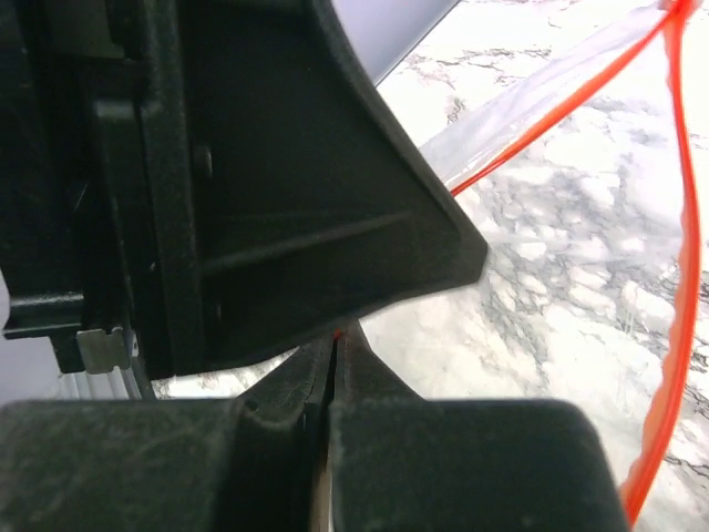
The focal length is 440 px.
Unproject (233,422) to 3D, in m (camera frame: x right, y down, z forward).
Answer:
(-0.011, 0.013, 0.037)

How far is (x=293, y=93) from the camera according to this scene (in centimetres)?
7.3

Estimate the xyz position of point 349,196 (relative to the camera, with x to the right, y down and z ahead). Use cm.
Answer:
(-0.2, -1.4, 8.8)

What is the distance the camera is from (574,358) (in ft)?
0.968

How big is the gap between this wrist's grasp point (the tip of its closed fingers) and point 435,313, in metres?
0.222

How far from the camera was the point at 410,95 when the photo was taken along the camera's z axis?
0.495 m

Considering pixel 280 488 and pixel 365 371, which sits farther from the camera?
pixel 365 371

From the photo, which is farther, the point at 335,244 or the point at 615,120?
the point at 615,120

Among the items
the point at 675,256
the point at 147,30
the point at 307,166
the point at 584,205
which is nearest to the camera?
the point at 147,30

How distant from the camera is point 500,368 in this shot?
1.035ft

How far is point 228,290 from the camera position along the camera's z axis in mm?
86

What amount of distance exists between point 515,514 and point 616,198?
36.4 centimetres

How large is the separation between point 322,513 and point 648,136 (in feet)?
1.263

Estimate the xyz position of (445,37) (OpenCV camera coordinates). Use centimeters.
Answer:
(10.5, -27.6, 51.5)

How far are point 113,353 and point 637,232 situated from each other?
0.346m

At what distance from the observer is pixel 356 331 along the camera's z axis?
12.3 cm

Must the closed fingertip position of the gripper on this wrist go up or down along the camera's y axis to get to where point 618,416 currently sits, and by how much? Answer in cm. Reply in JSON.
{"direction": "down", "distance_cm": 7.3}

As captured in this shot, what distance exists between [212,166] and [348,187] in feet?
0.086

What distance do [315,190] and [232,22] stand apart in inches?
1.23

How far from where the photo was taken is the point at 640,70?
37.2 centimetres

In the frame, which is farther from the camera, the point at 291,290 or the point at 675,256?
the point at 675,256

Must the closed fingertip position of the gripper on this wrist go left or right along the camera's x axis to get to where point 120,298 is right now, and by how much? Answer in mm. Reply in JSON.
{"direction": "left", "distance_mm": 35}

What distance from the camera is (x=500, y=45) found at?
46.6 cm

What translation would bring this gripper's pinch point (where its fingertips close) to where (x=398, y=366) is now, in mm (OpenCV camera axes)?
(39, 60, 204)

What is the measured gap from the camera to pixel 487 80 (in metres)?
0.451

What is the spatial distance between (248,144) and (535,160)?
361mm

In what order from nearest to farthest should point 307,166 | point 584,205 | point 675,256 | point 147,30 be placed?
point 147,30, point 307,166, point 675,256, point 584,205
